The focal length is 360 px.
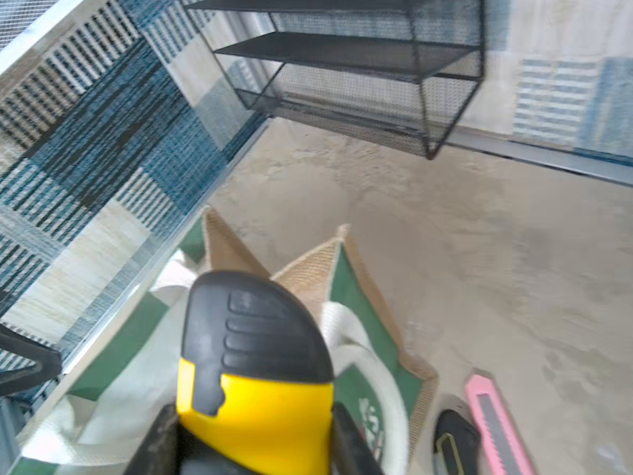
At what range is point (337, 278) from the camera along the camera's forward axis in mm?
223

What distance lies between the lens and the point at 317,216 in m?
0.549

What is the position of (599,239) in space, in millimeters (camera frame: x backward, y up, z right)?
(-422, -1, 278)

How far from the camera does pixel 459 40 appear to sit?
0.463 m

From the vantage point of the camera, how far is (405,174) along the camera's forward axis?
1.775 ft

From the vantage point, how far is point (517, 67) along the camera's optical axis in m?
0.455

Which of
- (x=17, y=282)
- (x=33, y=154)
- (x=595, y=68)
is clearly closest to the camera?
(x=595, y=68)

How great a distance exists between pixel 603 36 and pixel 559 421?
0.331 meters

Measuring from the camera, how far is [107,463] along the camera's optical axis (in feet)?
0.791

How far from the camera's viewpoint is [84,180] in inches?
20.79

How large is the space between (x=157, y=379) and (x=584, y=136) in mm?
524

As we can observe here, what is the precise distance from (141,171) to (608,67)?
62.9 cm

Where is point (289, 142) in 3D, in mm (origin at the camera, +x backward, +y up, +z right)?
(-656, 162, -53)

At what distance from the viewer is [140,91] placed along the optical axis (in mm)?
550

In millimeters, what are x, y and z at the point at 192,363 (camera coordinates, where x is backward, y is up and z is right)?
(-85, -29, -31)

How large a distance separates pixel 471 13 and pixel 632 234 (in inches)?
10.39

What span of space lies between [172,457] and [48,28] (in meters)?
0.479

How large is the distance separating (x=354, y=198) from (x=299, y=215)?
8.6 cm

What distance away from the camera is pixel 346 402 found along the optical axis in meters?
0.223

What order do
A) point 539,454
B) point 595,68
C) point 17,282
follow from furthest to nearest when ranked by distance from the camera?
point 17,282, point 595,68, point 539,454

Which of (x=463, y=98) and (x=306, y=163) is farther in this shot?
(x=306, y=163)

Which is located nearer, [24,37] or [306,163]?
[24,37]
